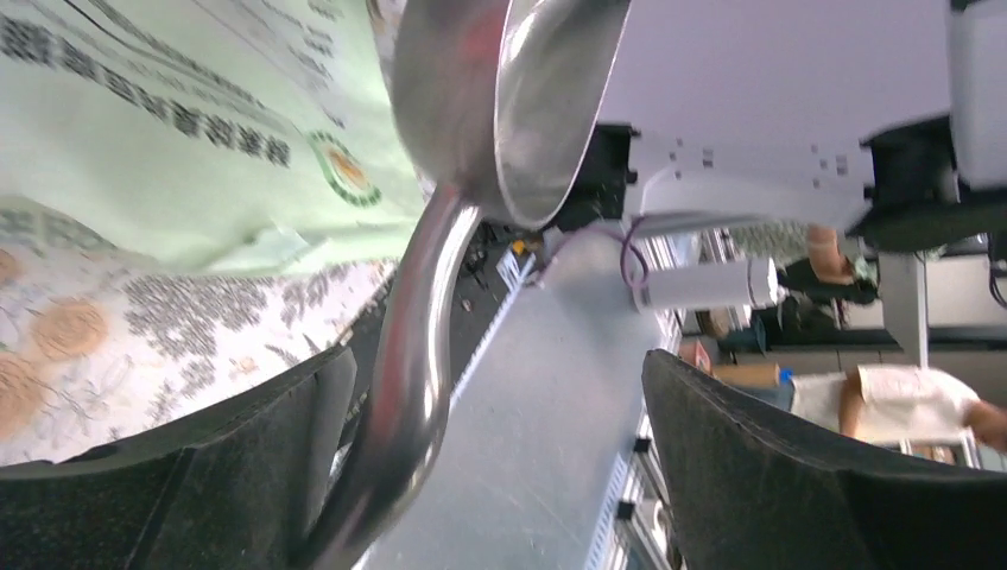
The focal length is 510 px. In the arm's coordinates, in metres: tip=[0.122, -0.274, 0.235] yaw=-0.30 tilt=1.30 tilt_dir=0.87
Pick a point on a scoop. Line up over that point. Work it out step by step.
Scoop: pixel (467, 48)
Spot straight below the gripper: (167, 376)
Offset right in the picture ≈ -0.046 m, ignoring height (the point only appears right of the landing spot because of the viewpoint)
Offset up in the picture ≈ 0.061 m
Picture right, in the arm's axes = (cos(yaw), sin(yaw)) = (cos(-0.30), sin(-0.30)) = (0.955, -0.296)
Picture up, in the arm's axes = (-sin(yaw), cos(yaw)) = (0.296, 0.955)
Move = offset right × picture right + offset up × picture up = -0.046 × (0.955, -0.296) + 0.061 × (0.296, 0.955) = (-0.026, 0.072) m
Goal = tip + move = (0.122, -0.274) + (-0.026, 0.072) = (0.096, -0.202) m
Length of the move = √((-0.026)² + 0.072²) = 0.077 m
Already lined up (within 0.02 m)? 0.077 ≥ 0.02, so no
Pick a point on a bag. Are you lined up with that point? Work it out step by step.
Bag: pixel (197, 127)
Spot straight below the gripper: (167, 376)
Offset right in the picture ≈ -0.044 m, ignoring height (the point only appears right of the landing spot because of the viewpoint)
Offset up in the picture ≈ 0.092 m
Picture right, in the arm's axes = (cos(yaw), sin(yaw)) = (cos(-0.30), sin(-0.30)) = (0.955, -0.296)
Picture up, in the arm's axes = (-sin(yaw), cos(yaw)) = (0.296, 0.955)
Move = offset right × picture right + offset up × picture up = -0.044 × (0.955, -0.296) + 0.092 × (0.296, 0.955) = (-0.015, 0.101) m
Goal = tip + move = (0.122, -0.274) + (-0.015, 0.101) = (0.107, -0.173) m
Length of the move = √((-0.015)² + 0.101²) = 0.102 m
Lined up (within 0.02 m)? 0.102 ≥ 0.02, so no
